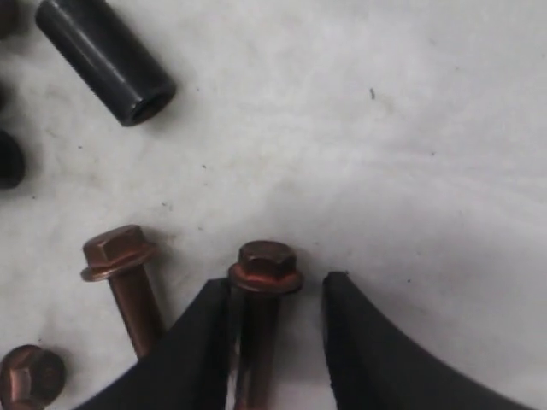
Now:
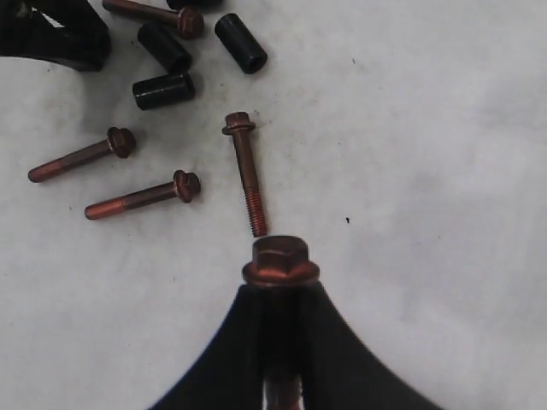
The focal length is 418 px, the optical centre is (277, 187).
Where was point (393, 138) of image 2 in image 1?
[456, 259]
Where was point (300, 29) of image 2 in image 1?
[248, 11]
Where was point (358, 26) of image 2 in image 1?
[382, 5]
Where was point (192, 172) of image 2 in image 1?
[44, 347]
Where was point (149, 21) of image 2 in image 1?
out of view
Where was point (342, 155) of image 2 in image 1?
hidden
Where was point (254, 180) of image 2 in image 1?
hidden
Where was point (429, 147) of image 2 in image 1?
[528, 276]
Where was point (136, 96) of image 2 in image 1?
out of view
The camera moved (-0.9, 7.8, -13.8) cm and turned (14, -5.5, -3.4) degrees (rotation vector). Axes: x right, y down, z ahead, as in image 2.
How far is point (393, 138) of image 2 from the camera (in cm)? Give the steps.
Same point in image 1: (456, 259)
Lens distortion: small
With the camera's turn undone = (456, 259) rotated by (-14, 5.5, 3.4) degrees = (515, 392)
Shift in y = 392 − 138 = 254 px
Pixels from centre = 392 − 187 = 205 px
Depth = (focal length × move down − pixels from centre × move ahead) ÷ shift = (418 × 7.8 − 205 × (-13.8)) ÷ 254 = (3260.4 − (-2829)) ÷ 254 = 6089.4 ÷ 254 = 24.0 cm
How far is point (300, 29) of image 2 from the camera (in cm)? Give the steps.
Same point in image 1: (248, 11)
Lens distortion: small
With the camera's turn undone = (248, 11) rotated by (-14, 5.5, 3.4) degrees = (296, 122)
Shift in y = 122 − 29 = 93 px
Pixels from centre = 122 − 187 = -65 px
Depth = (focal length × move down − pixels from centre × move ahead) ÷ shift = (418 × 7.8 − (-65) × (-13.8)) ÷ 93 = (3260.4 − 897) ÷ 93 = 2363.4 ÷ 93 = 25.4 cm
